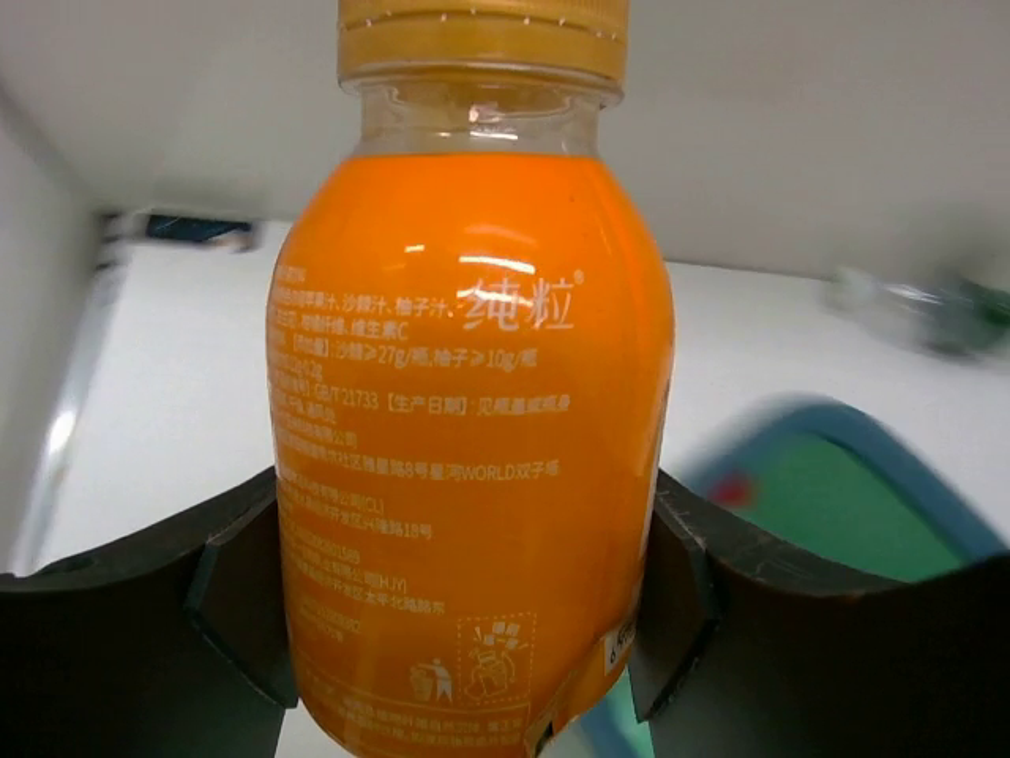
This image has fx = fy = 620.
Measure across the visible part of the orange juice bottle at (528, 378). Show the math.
Real size ≈ 5.6 cm
Endpoints: (269, 378), (669, 378)
Size in the image = 669 − 269 = 400 px
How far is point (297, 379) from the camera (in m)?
0.08
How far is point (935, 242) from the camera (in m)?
0.56
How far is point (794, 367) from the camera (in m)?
0.58
